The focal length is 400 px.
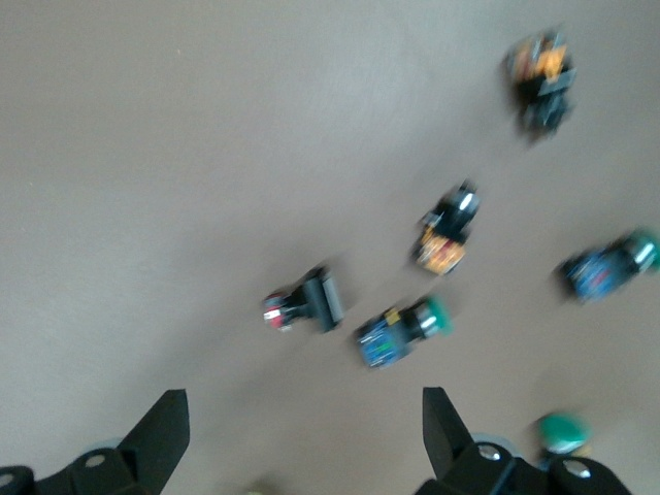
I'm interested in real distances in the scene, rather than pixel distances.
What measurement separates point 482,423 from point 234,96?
38.6 cm

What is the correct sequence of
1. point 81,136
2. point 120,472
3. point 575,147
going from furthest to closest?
point 575,147 > point 81,136 > point 120,472

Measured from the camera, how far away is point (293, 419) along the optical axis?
0.384m

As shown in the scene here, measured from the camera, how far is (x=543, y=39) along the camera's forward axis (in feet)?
1.021

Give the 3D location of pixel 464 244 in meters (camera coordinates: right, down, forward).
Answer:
(0.120, -0.004, 0.362)

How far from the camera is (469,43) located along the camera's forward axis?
0.332 meters

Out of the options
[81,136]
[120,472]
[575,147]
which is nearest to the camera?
[120,472]

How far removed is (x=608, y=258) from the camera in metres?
0.347

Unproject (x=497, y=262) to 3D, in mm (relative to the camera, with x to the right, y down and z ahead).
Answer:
(153, 12, 368)

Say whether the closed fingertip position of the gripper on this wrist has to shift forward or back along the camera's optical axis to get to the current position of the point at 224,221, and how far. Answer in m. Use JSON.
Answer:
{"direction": "forward", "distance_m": 0.182}

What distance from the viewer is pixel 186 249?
0.348 m

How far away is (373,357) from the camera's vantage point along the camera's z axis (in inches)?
13.68

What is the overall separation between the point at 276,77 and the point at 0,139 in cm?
23.1

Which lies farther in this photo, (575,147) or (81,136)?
(575,147)

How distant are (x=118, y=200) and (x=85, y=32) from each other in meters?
0.133

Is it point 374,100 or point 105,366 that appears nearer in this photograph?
point 374,100

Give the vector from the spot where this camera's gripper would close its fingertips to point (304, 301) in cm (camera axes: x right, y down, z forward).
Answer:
(-1.3, -1.5, 17.6)

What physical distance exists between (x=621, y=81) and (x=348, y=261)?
0.939 ft

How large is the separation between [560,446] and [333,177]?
33.3 centimetres

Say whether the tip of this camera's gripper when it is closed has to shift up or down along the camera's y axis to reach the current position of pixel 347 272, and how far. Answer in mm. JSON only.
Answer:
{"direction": "up", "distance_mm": 38}

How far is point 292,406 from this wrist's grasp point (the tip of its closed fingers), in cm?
23.7

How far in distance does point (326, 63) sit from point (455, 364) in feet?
0.976

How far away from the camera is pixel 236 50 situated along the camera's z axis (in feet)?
1.055

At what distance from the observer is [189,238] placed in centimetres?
34.6

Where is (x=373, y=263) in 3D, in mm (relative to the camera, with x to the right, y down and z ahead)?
(37, 13, 360)

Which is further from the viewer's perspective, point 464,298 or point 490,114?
point 464,298

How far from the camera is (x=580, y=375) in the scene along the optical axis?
0.396m
